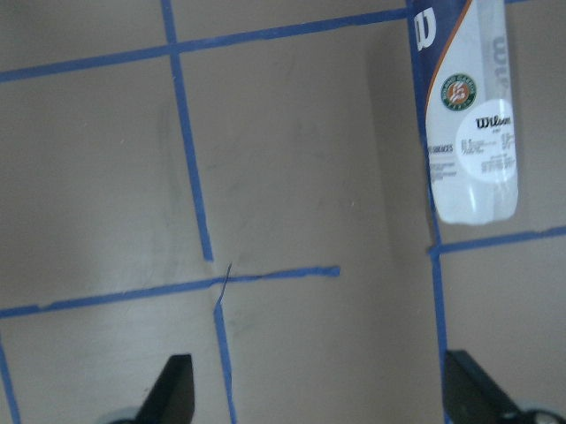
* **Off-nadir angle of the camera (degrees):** 8
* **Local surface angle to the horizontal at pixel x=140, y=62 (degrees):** 0
